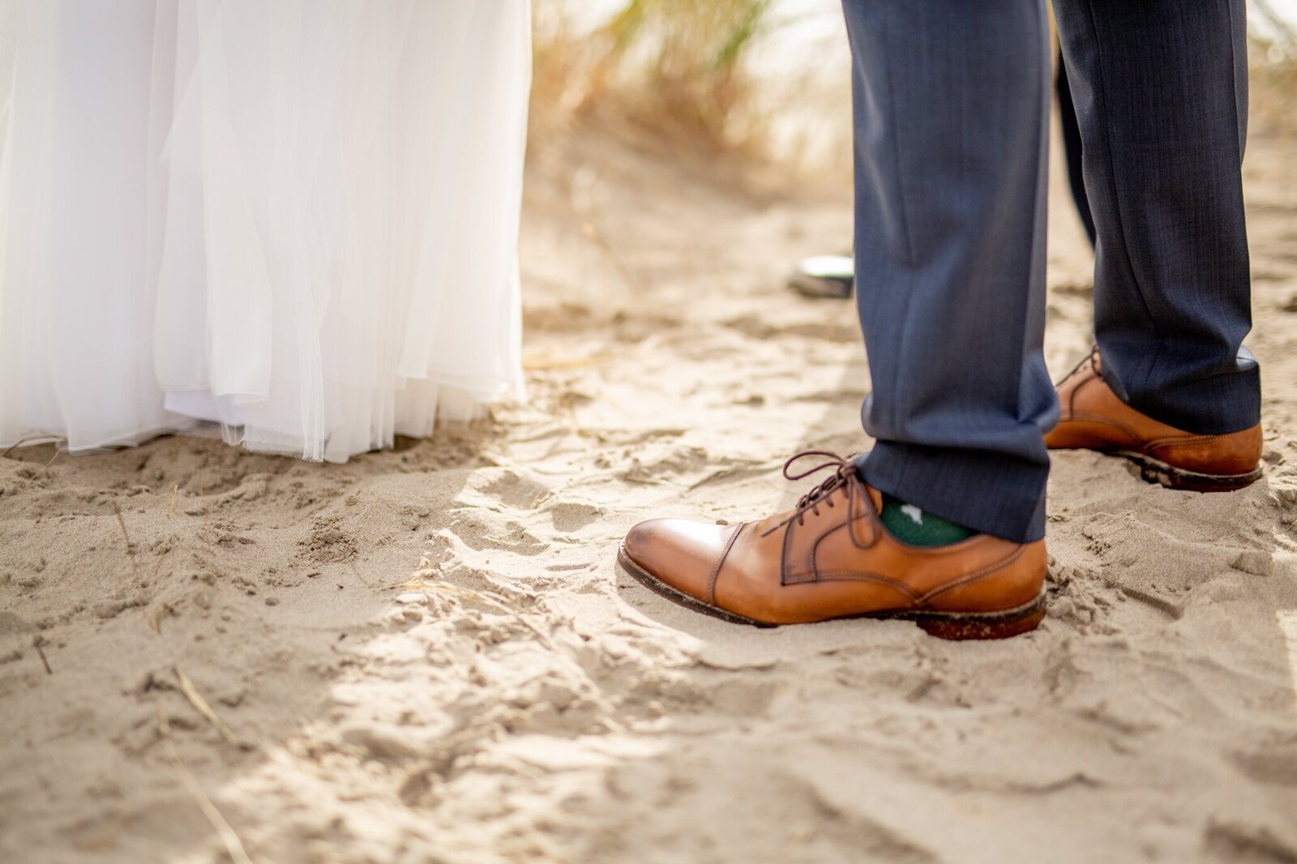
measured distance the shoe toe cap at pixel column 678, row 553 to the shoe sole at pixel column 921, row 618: 17.3 cm.
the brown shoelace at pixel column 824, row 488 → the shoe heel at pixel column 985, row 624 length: 14.0 cm.
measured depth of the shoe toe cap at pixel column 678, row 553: 81.7 cm.
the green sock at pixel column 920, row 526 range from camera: 76.0 cm.
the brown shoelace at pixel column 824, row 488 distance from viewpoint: 79.8 cm.
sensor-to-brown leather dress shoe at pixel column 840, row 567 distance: 77.1 cm.
